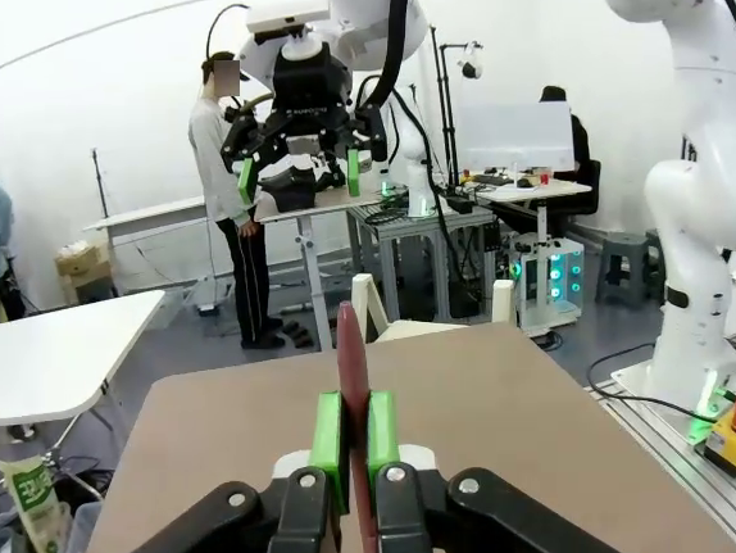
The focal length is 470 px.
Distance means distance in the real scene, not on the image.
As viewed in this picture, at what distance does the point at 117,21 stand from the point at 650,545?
173.81 inches

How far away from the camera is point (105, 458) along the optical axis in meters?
1.865

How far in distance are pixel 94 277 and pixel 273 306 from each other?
4.711 feet

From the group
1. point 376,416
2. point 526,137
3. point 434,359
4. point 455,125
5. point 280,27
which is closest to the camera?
point 376,416

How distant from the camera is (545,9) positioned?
3.479 meters

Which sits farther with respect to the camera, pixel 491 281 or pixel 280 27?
pixel 491 281

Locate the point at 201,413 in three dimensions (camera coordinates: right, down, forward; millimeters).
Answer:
(-228, 187, 592)

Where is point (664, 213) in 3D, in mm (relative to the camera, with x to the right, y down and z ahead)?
(453, -100, 607)

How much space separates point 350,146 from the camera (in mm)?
402

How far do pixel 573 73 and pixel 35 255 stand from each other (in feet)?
16.636

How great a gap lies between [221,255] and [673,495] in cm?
367.9

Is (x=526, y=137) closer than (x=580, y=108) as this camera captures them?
Yes

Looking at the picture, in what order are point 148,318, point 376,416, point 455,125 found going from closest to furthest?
1. point 376,416
2. point 148,318
3. point 455,125

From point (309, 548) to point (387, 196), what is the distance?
2782 mm

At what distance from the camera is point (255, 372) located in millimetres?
693

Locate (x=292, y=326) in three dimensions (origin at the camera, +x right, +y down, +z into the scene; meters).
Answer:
(-0.473, 0.314, 2.899)

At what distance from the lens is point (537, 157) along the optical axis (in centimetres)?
240.3

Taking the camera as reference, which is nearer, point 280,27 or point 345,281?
point 280,27

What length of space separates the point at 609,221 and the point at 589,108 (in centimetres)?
95.1

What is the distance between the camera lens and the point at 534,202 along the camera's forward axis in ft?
8.565

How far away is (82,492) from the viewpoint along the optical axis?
148.3 cm

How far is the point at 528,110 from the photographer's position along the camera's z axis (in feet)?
7.662

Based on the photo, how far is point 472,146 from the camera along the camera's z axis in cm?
264.0
